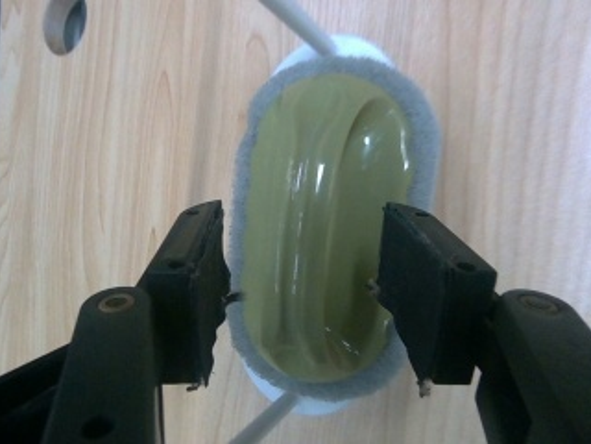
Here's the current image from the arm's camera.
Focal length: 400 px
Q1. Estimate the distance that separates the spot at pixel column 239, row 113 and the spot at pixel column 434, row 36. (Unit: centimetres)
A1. 10.4 centimetres

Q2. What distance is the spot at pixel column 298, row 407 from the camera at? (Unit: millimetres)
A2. 184 millimetres

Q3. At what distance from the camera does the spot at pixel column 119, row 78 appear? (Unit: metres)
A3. 0.263 metres

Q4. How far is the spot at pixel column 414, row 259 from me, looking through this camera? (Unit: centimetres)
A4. 8.9 centimetres

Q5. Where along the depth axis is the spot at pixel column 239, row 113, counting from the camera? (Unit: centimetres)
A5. 22.3 centimetres

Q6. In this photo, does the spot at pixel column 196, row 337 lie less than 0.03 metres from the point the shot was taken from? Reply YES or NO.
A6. NO

